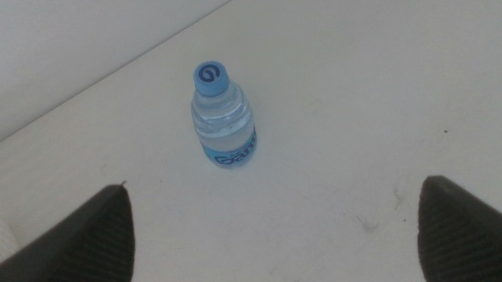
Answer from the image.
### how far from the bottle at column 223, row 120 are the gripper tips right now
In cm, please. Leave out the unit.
35.4

